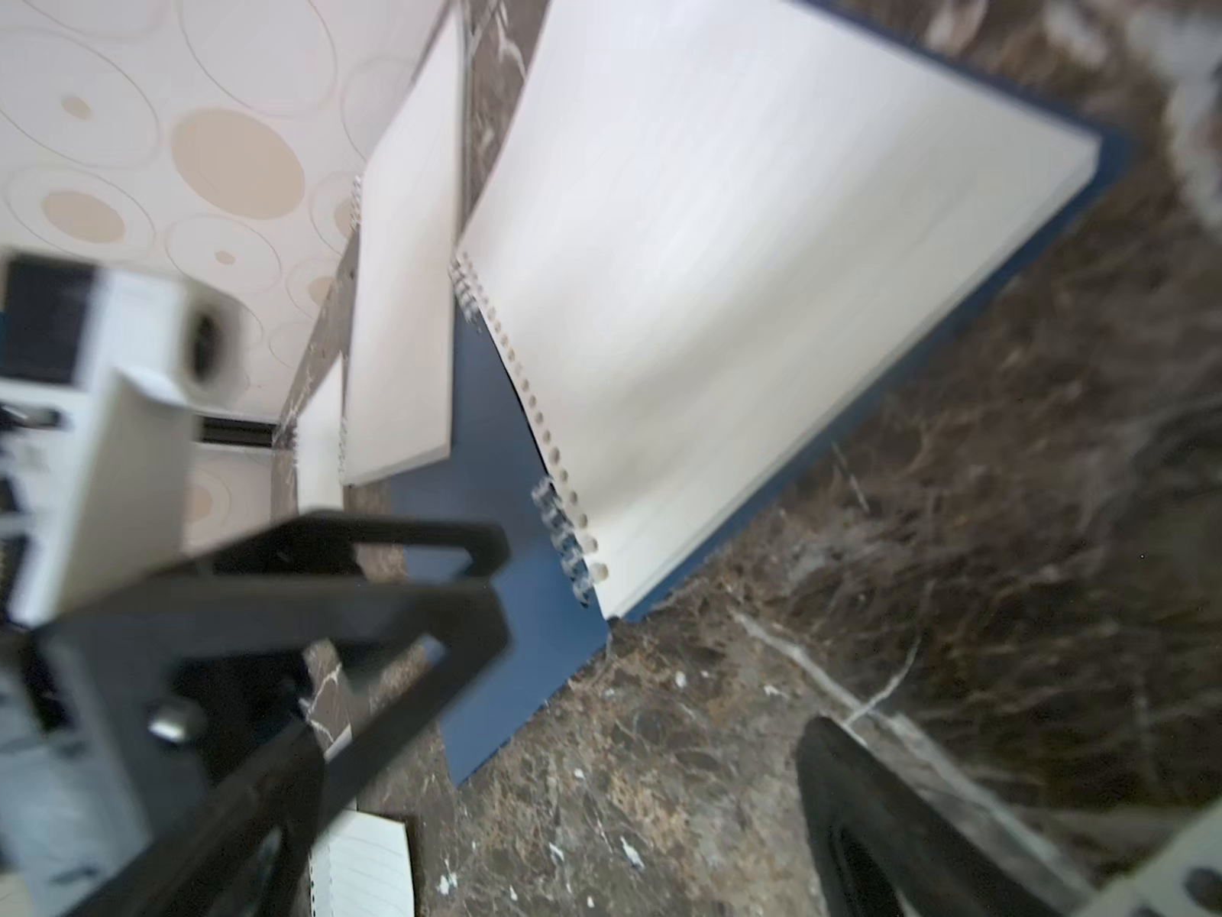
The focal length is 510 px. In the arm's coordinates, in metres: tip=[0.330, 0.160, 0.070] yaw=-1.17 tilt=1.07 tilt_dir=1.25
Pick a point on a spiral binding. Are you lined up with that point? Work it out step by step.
Spiral binding: pixel (567, 540)
Going straight down, the gripper lands at: (758, 692)
Error right in the picture ≈ -0.074 m
Error up in the picture ≈ 0.035 m
Picture right, in the arm's axes = (cos(yaw), sin(yaw)) = (cos(-1.17), sin(-1.17)) = (0.390, -0.921)
Picture up, in the arm's axes = (-sin(yaw), cos(yaw)) = (0.921, 0.390)
Move = error right · picture right + error up · picture up = -0.074 · (0.390, -0.921) + 0.035 · (0.921, 0.390) = (0.003, 0.082) m
Target = tip + move = (0.330, 0.160) + (0.003, 0.082) = (0.333, 0.242) m
Distance to move = √(0.003² + 0.082²) = 0.082 m
Lined up (within 0.02 m)? 0.082 ≥ 0.02, so no
